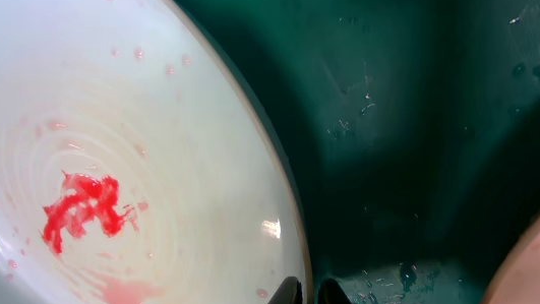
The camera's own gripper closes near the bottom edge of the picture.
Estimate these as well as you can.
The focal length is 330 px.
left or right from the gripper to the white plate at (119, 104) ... Left.
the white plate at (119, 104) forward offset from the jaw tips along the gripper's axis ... 2.4 cm.
